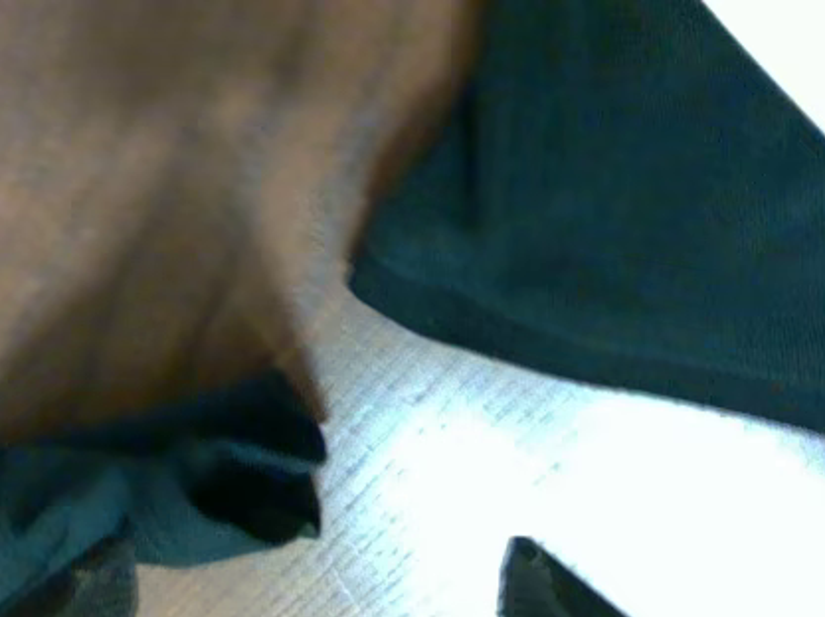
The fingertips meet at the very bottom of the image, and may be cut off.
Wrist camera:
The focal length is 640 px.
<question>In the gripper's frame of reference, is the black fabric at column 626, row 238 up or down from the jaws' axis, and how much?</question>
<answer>up 0.037 meters</answer>
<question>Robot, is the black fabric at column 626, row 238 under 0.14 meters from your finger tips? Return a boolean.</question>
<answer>true</answer>
